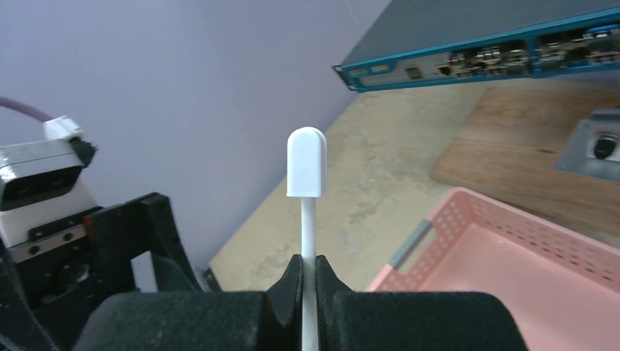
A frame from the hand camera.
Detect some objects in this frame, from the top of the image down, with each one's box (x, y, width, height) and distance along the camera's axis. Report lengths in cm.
gray metal device: [333, 0, 287, 92]; 29.6 cm
wooden cutting board: [430, 88, 190, 149]; 50.5 cm
gray metal device: [556, 109, 64, 74]; 39.9 cm
pink plastic basket: [368, 188, 252, 163]; 37.2 cm

